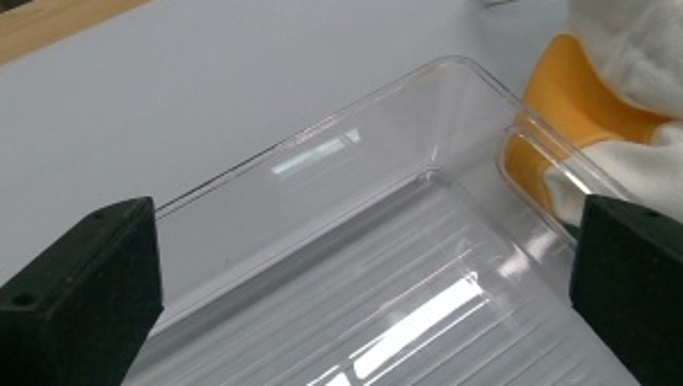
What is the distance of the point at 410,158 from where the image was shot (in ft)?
0.877

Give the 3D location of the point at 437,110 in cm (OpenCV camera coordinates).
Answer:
(4.6, -4.0, 24.6)

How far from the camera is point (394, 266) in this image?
23.5cm

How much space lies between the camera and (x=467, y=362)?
0.688 feet

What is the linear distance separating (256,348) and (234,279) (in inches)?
1.38

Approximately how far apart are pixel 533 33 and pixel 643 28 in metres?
0.151

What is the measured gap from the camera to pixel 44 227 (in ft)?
0.835

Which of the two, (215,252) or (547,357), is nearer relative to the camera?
(547,357)

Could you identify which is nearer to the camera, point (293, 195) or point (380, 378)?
point (380, 378)

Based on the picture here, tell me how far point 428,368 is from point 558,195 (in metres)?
0.087

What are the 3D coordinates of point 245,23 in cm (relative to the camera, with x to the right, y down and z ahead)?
(-6.6, -11.6, 33.6)

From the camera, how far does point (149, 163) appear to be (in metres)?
0.275

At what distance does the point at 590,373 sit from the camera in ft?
0.675

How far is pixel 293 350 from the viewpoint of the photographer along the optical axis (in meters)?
0.215

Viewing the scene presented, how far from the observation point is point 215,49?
1.063ft

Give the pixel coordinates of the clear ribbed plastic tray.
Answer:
[400,318]

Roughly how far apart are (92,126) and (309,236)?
156mm

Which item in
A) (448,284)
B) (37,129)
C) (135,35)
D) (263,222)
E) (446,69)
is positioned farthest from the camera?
(135,35)
